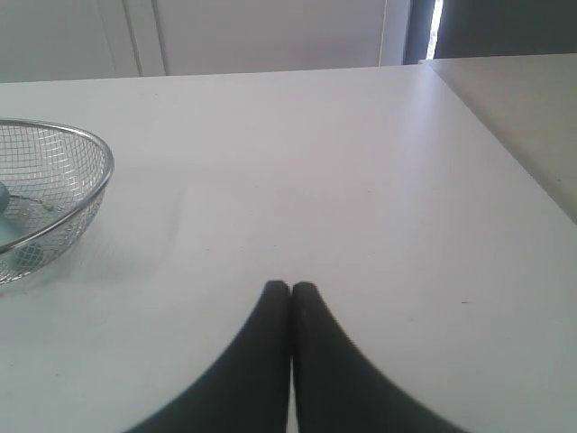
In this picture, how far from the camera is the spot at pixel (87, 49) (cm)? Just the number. 77.4
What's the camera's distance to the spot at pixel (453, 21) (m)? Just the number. 0.784
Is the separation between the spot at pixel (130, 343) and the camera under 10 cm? nope
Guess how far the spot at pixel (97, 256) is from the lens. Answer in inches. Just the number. 14.7
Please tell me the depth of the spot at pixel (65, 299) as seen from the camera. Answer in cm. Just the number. 33.7
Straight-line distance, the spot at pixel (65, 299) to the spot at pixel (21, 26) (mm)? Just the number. 611
